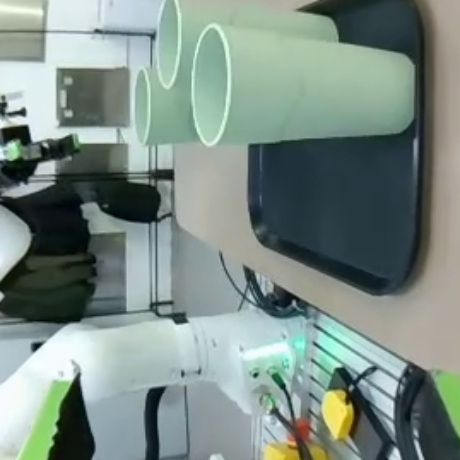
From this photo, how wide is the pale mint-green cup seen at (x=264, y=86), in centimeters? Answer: around 7.1 centimeters
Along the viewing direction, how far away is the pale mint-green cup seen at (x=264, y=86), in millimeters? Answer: around 401 millimeters
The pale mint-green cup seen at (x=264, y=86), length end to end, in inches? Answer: around 6.6 inches
